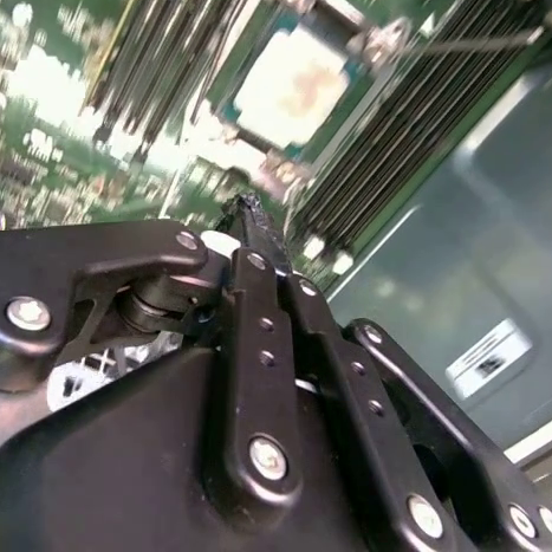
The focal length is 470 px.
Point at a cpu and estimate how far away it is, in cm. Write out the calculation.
Position in the image: (296, 85)
Edges: (260, 135), (323, 42)
Span in pixels = sqrt((323 - 260)^2 + (135 - 42)^2) = 112 px
Real span ≈ 5.0 cm
Depth = focal length * real span / span in pixels = 470 * 5.0 / 112 = 21.0 cm
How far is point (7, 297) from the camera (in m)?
0.074
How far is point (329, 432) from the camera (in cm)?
8.7
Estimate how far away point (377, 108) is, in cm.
23.1
